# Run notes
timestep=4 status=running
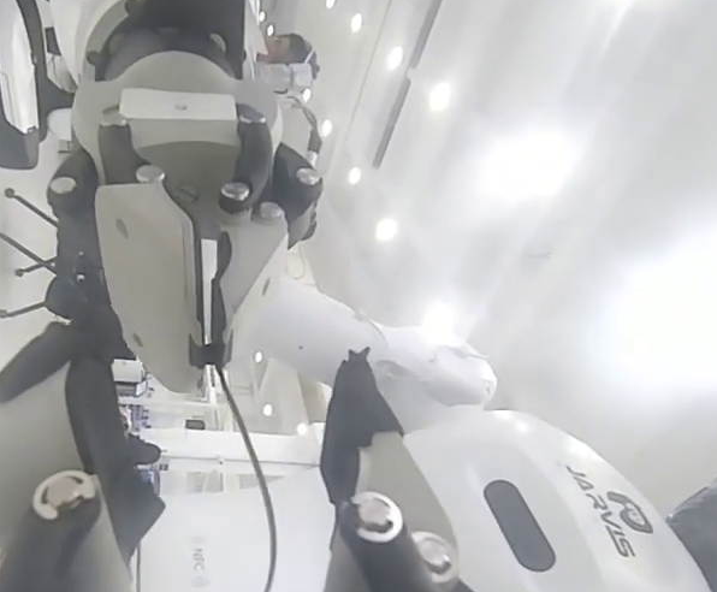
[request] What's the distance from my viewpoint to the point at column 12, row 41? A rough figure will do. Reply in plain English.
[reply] 2.0 meters.
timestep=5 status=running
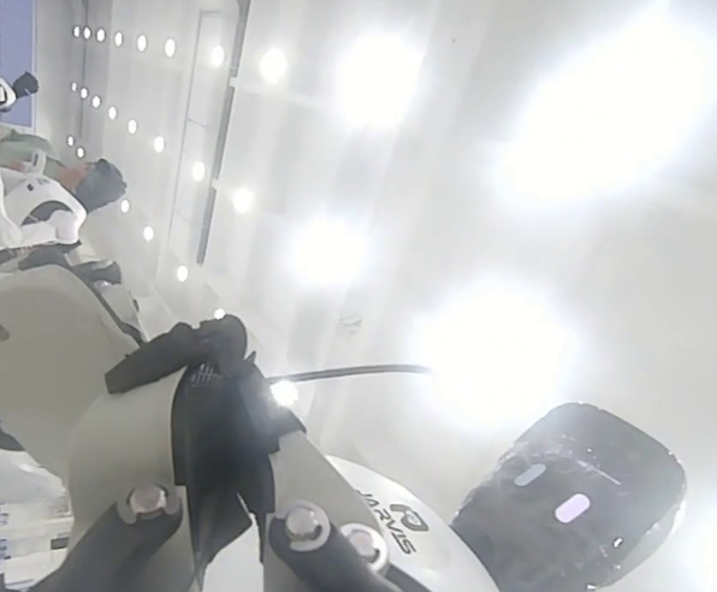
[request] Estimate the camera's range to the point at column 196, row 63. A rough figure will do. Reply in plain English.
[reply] Maybe 6.5 meters.
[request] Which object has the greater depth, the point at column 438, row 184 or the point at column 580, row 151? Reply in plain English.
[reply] The point at column 438, row 184, it's more distant.
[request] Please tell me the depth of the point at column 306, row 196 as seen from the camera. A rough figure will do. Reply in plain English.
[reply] Estimated at 5.5 meters.
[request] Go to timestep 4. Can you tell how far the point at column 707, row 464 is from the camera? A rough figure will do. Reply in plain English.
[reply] I'd estimate 3.8 meters.
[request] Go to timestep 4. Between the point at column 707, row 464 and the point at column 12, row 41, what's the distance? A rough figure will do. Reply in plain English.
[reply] approx 4.4 meters
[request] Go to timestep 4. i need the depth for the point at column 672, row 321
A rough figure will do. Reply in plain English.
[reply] I'd estimate 4.1 meters.
